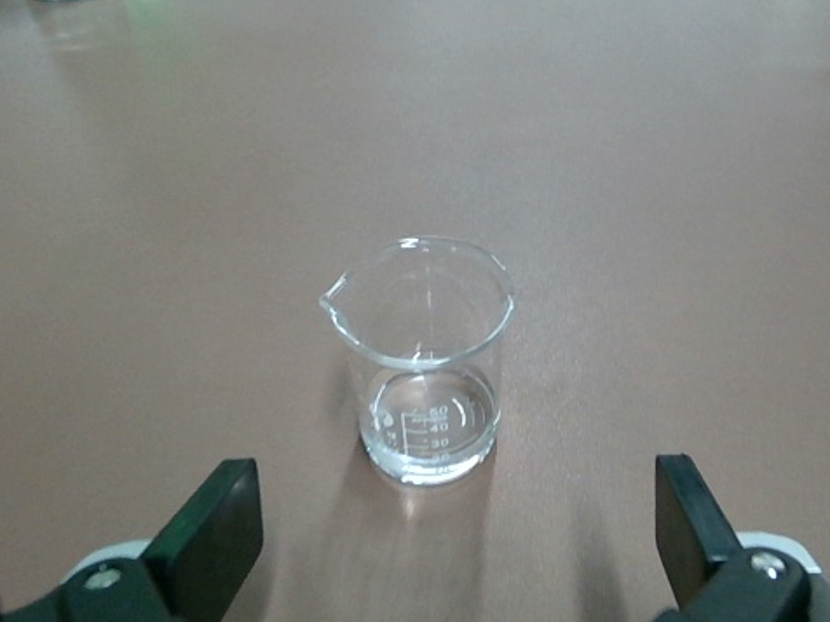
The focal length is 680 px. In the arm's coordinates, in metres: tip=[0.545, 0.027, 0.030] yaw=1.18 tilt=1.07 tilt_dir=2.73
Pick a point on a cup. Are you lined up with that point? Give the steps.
Cup: at (421, 312)
Spot straight below the gripper: (459, 547)
Offset right in the picture ≈ -0.015 m
Offset up in the picture ≈ 0.068 m
Picture right, in the arm's axes = (cos(yaw), sin(yaw)) = (cos(1.18), sin(1.18)) = (0.381, 0.925)
Picture up, in the arm's axes = (-sin(yaw), cos(yaw)) = (-0.925, 0.381)
Move = offset right × picture right + offset up × picture up = -0.015 × (0.381, 0.925) + 0.068 × (-0.925, 0.381) = (-0.069, 0.012) m
Target = tip + move = (0.545, 0.027) + (-0.069, 0.012) = (0.476, 0.039) m
Distance to move = √((-0.069)² + 0.012²) = 0.070 m
Lined up (within 0.02 m)? 0.070 ≥ 0.02, so no
